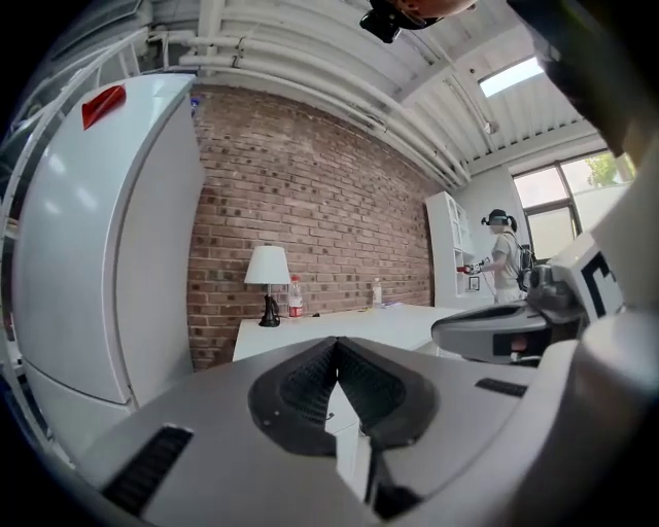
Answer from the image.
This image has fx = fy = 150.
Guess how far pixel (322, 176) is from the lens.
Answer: Depth: 1.049 meters.
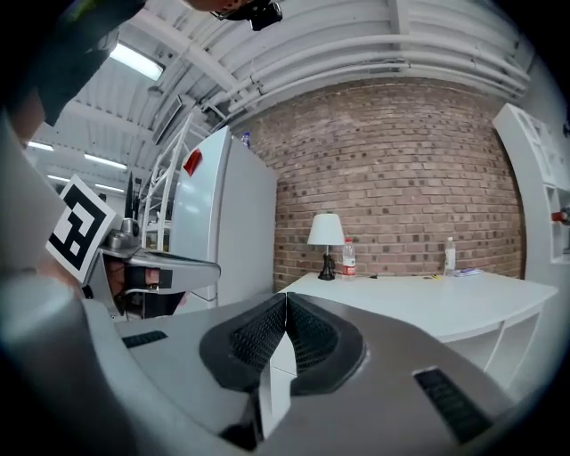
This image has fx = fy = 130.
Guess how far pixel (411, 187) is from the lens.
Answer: Depth: 0.658 meters.
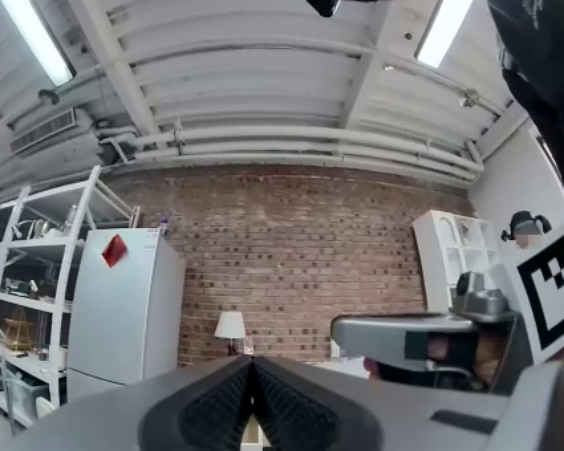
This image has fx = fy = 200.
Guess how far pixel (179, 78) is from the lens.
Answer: Depth: 1.437 meters.
